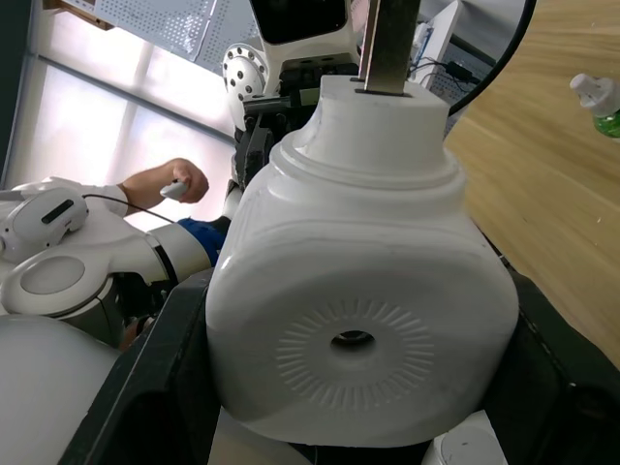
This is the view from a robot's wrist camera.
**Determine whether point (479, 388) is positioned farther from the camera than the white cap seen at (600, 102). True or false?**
False.

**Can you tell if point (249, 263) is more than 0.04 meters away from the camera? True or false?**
True.

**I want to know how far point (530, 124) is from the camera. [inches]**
About 17.1 inches.

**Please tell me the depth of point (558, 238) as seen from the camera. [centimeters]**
About 33.7 centimeters.

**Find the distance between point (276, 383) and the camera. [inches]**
About 2.9 inches.

